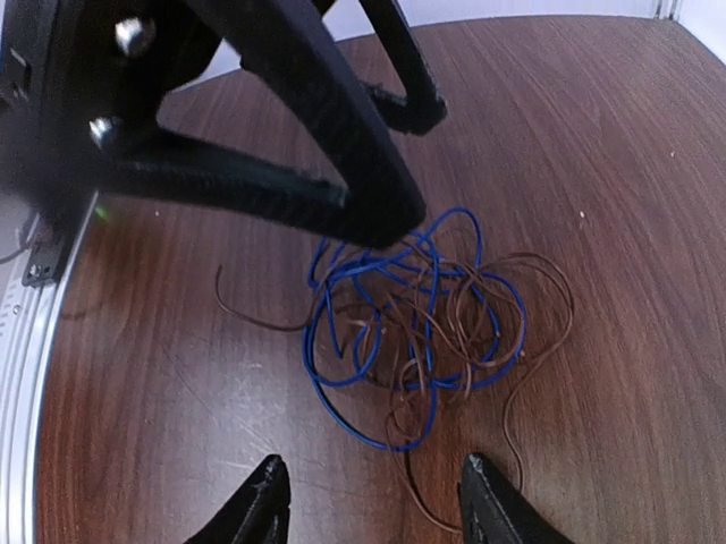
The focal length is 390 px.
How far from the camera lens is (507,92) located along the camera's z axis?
0.903 feet

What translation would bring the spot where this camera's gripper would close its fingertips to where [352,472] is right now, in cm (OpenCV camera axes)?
(-1.0, 4.3, 7.6)

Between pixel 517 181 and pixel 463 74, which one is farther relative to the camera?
pixel 463 74

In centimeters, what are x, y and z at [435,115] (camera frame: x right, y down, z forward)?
(2.3, -5.3, 12.4)

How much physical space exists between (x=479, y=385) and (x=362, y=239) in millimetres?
129

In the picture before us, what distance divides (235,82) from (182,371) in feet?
1.012

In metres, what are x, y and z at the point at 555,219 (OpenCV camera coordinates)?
(0.112, -0.030, 0.212)

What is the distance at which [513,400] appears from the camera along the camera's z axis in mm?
170

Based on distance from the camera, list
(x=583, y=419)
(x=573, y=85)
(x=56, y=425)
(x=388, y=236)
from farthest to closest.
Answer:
(x=573, y=85)
(x=56, y=425)
(x=583, y=419)
(x=388, y=236)

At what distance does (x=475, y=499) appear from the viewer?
0.083 meters

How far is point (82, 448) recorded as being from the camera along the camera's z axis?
0.196 m

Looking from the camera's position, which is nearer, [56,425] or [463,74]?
[56,425]

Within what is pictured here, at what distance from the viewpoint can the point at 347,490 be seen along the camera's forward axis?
0.538 feet

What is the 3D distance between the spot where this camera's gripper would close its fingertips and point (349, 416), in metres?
0.092

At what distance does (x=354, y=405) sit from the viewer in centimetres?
18.5

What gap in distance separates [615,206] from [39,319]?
474 millimetres

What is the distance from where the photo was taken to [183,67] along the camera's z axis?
3.71 inches

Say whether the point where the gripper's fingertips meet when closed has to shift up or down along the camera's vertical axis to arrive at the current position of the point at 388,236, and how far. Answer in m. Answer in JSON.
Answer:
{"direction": "up", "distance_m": 0.061}

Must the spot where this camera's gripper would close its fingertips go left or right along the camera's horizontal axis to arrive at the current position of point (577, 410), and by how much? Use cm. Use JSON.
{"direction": "right", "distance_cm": 10.0}

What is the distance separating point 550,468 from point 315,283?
0.161 metres

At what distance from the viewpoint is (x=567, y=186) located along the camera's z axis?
221mm

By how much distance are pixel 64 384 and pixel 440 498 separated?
11.00 inches

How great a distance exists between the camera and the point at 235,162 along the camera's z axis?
0.233ft

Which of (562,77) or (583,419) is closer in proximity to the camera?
(583,419)

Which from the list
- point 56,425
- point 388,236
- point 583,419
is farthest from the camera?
point 56,425

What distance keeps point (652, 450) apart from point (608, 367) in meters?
0.051

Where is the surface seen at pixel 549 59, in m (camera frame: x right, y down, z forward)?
(0.166, -0.193, 0.291)
